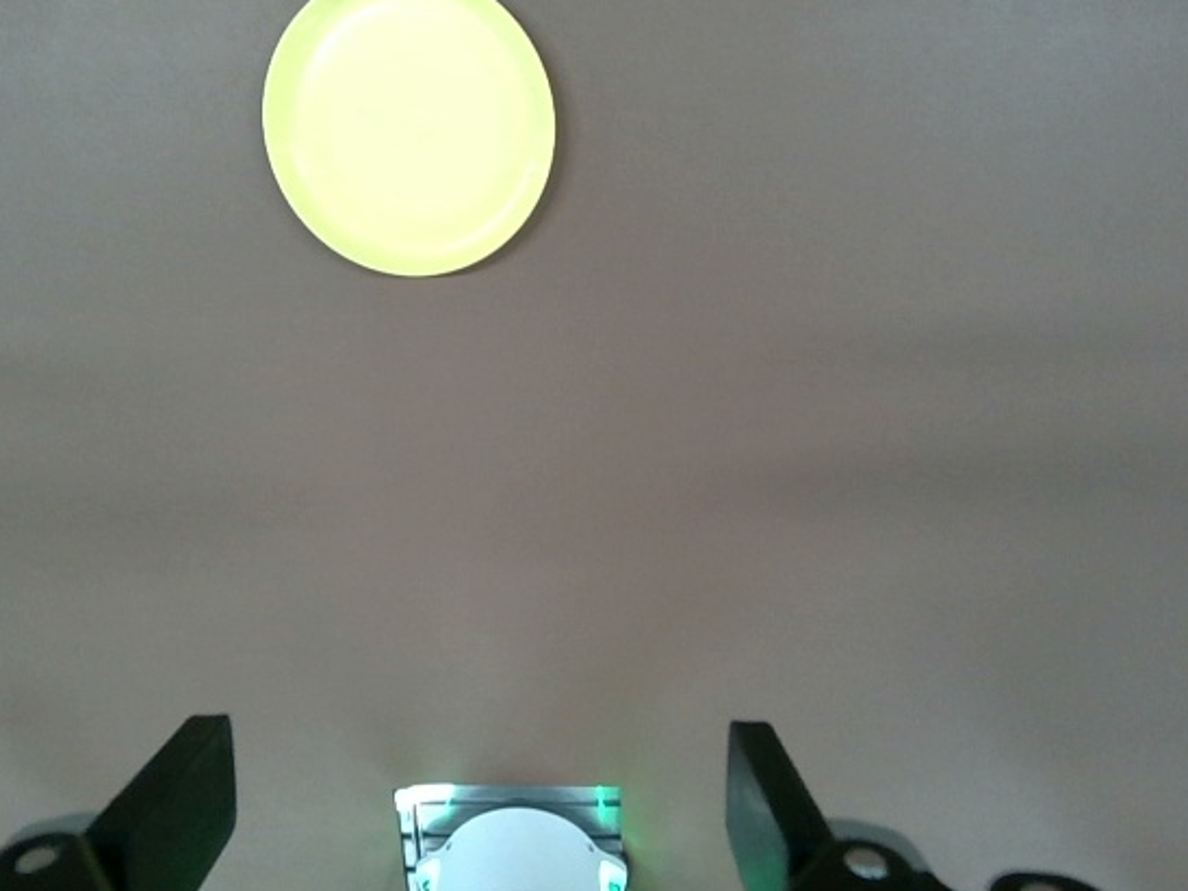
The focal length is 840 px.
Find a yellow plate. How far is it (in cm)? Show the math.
Location: (406, 113)
Endpoints: (300, 11), (517, 229)
Apparent span = √((517 − 300)² + (229 − 11)²) = 308 px
Real span ≈ 18.5 cm
Depth = focal length × real span / apparent span = 840 × 18.5 / 308 = 50.5 cm
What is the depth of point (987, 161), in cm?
53.3
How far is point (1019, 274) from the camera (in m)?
0.556
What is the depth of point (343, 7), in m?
0.510
